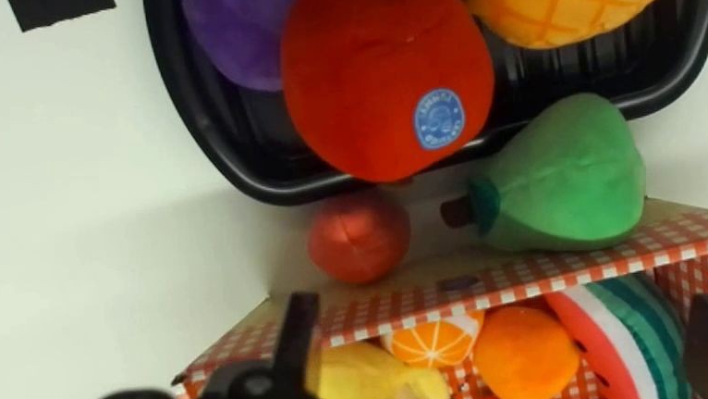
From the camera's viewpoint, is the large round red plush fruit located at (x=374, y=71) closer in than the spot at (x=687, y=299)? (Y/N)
Y

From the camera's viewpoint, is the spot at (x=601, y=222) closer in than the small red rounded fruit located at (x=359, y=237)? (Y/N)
Y

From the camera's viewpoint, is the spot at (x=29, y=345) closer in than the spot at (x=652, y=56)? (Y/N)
N

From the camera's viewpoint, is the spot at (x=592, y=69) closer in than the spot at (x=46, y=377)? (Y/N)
Y

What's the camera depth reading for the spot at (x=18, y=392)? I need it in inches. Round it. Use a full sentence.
The spot at (x=18, y=392) sits 17 in from the camera.

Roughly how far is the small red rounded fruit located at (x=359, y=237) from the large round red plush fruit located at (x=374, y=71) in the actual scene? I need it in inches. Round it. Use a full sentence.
The actual distance between the small red rounded fruit located at (x=359, y=237) and the large round red plush fruit located at (x=374, y=71) is close to 5 in.

